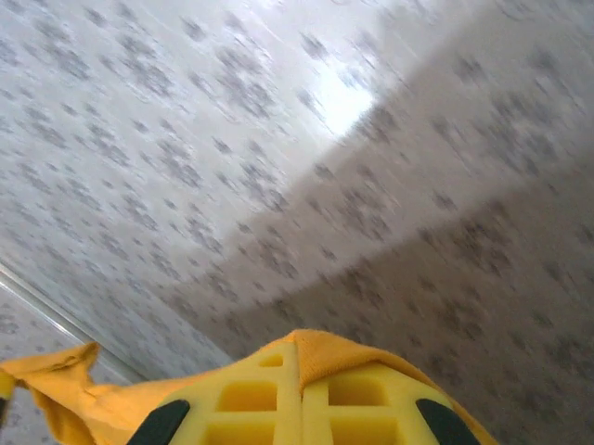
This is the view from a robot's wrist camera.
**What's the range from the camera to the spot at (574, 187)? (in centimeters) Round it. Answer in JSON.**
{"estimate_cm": 20}

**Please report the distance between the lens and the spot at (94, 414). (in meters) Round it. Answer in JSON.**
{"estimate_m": 0.34}

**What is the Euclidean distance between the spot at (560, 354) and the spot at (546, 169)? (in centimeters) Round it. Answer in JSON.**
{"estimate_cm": 17}

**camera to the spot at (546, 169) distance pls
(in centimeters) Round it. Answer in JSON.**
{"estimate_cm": 20}

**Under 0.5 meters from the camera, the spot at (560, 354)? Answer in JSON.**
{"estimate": true}

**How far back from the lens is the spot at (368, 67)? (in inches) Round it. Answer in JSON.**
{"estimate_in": 8}

